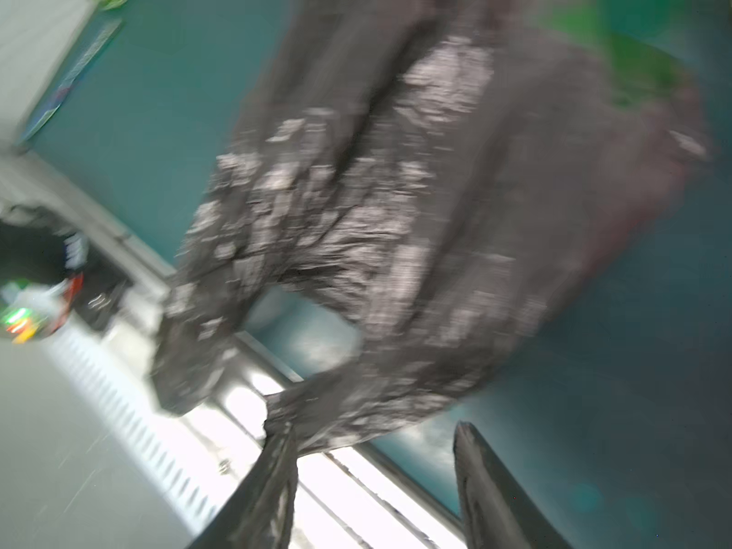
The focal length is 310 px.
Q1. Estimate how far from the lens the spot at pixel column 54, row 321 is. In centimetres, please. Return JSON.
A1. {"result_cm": 34.1}

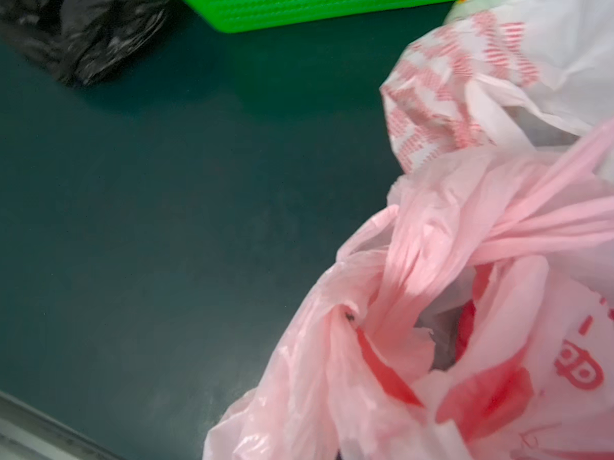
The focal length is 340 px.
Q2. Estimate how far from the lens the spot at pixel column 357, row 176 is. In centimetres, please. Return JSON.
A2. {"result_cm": 32.1}

